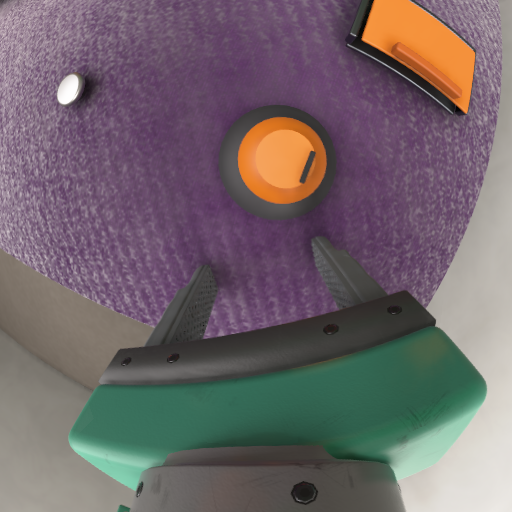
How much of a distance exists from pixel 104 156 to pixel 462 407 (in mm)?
241

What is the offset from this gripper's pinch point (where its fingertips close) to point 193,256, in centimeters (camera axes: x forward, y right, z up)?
(0.4, -5.6, 0.7)

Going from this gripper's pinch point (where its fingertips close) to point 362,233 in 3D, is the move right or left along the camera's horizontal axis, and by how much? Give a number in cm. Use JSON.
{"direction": "right", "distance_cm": 8.1}

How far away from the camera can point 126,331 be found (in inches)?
46.05

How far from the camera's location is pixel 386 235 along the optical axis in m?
0.181

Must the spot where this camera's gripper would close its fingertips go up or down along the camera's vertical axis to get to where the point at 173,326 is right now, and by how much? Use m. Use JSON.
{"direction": "down", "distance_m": 0.028}

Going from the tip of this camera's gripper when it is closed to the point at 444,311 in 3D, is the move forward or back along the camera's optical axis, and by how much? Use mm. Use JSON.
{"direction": "forward", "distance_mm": 598}

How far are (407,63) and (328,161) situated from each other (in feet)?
0.314

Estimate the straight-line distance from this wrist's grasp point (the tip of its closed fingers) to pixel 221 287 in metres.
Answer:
0.042

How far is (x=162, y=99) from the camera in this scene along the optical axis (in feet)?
0.479

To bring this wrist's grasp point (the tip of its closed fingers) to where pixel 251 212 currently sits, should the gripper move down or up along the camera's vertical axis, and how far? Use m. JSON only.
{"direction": "up", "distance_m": 0.039}

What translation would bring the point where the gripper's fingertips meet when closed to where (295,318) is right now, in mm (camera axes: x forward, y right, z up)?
(24, 30, -49)

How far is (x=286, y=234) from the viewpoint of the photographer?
182mm

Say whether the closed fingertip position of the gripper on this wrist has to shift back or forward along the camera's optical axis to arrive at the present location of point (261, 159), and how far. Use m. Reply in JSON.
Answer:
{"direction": "back", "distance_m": 0.070}

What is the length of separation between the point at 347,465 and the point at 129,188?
0.205m

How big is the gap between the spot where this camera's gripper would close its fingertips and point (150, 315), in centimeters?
12.1

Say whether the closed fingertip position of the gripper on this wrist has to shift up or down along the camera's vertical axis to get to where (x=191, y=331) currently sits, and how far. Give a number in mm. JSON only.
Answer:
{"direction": "down", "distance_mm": 34}

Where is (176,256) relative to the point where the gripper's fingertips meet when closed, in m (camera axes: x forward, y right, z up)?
(0.005, -0.071, 0.007)

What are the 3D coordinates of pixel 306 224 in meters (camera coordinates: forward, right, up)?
(0.179, 0.038, 0.024)

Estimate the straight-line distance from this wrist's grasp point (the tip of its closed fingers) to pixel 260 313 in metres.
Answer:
0.049
